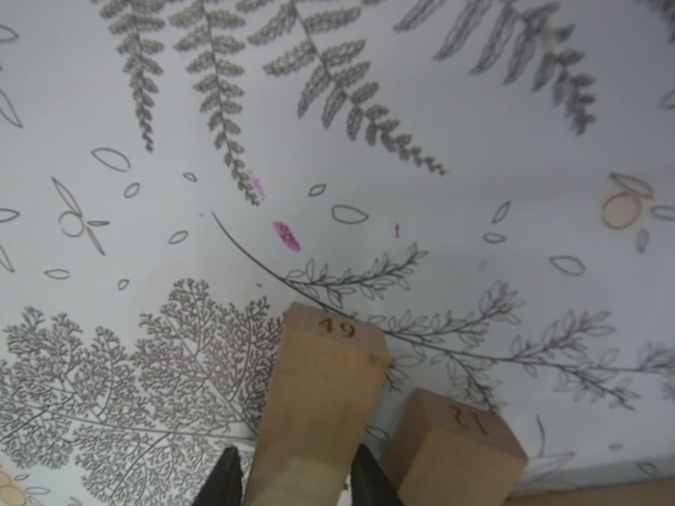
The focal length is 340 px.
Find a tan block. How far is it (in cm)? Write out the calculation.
Pixel: (331, 359)
Endpoints: (259, 432), (354, 455)
Span in the image = sqrt((354 - 259)^2 + (455 - 432)^2) = 98 px
Real span ≈ 2.4 cm
Depth = focal length * real span / span in the image = 340 * 2.4 / 98 = 8.3 cm
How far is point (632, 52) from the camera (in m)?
0.07
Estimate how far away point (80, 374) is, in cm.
10.4
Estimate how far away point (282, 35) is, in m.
0.07
